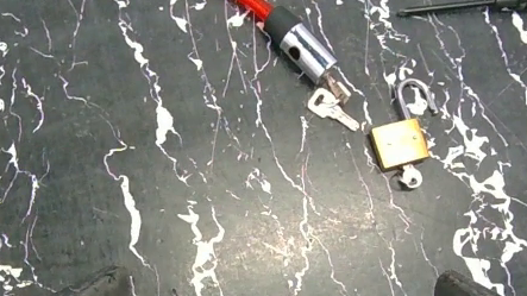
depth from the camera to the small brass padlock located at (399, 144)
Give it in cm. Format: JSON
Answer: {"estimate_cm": 37.3}
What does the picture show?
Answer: A lock on a red cable and an open padlock, both with keys, lie on a dark surface with white marbled veins.
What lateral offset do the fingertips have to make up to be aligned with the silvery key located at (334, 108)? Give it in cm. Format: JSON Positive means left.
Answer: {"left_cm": -3.7}
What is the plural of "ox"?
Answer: Oxen.
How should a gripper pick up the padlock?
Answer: Grip the sides of its body.
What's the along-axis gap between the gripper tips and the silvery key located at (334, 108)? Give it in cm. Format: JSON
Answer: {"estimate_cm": 22.3}
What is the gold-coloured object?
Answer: It is a padlock with its shackle open.
